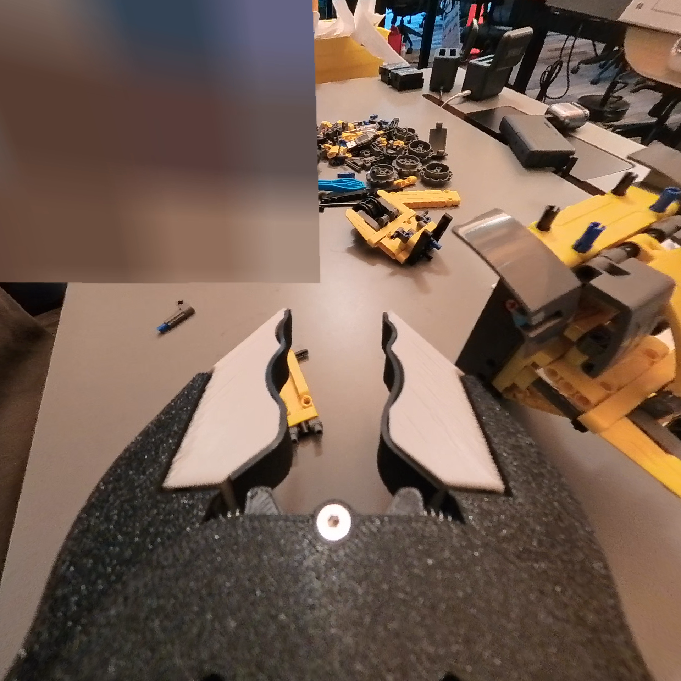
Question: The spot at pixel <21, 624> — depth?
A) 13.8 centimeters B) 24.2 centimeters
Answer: A)

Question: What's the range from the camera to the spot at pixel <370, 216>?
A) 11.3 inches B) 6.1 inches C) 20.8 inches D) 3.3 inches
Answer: A)

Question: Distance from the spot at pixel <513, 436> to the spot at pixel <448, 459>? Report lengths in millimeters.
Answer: 20 millimeters.

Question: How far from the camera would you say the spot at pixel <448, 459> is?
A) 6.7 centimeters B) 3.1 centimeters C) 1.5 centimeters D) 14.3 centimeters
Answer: A)

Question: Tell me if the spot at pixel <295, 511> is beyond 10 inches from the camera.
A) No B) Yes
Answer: A)

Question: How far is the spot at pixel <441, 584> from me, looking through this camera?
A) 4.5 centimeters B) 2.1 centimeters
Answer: A)

